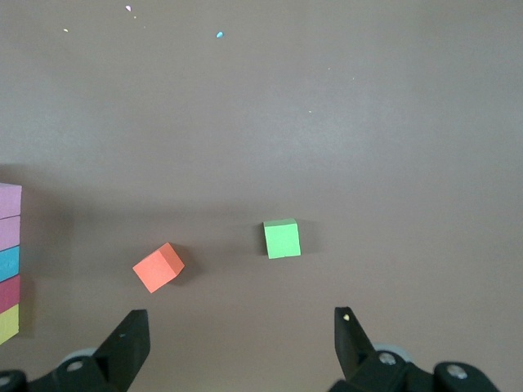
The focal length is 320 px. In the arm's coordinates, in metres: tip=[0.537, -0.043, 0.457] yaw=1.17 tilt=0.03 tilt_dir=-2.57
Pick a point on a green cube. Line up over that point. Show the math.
Green cube: at (282, 237)
Where the gripper would land: (262, 205)
Error right in the picture ~ 0.036 m
Error up in the picture ~ -0.051 m
Picture right, in the arm's axes = (cos(yaw), sin(yaw)) = (cos(1.17), sin(1.17)) = (0.390, 0.921)
Picture up, in the arm's axes = (-sin(yaw), cos(yaw)) = (-0.921, 0.390)
Move = error right * picture right + error up * picture up = 0.036 * (0.390, 0.921) + (-0.051) * (-0.921, 0.390) = (0.061, 0.013) m
Target = tip + move = (0.537, -0.043) + (0.061, 0.013) = (0.598, -0.030) m
Length of the move = sqrt(0.061**2 + 0.013**2) = 0.062 m
Lined up already (within 0.02 m)? 0.062 >= 0.02, so no
